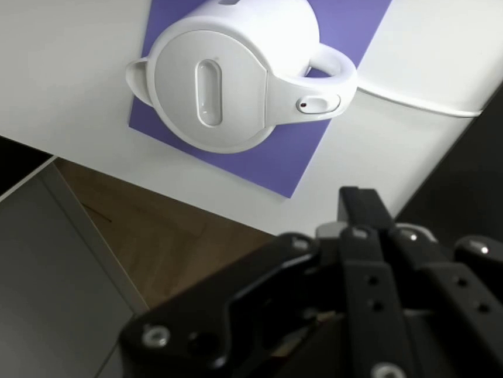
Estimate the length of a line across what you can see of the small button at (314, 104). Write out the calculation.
True span: about 3.7 cm
Endpoints: (296, 105), (340, 103)
Span in the image = sqrt((340 - 296)^2 + (105 - 103)^2) = 44 px
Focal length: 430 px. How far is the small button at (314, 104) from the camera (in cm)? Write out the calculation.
Distance from the camera = focal length * true span / span in the image = 430 * 3.7 / 44 = 36.2 cm
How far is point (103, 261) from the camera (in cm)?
188.1
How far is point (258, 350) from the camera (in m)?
0.11
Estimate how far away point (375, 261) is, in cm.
11.0
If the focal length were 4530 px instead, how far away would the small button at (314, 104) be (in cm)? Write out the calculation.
Distance from the camera = focal length * true span / span in the image = 4530 * 3.7 / 44 = 380.9 cm
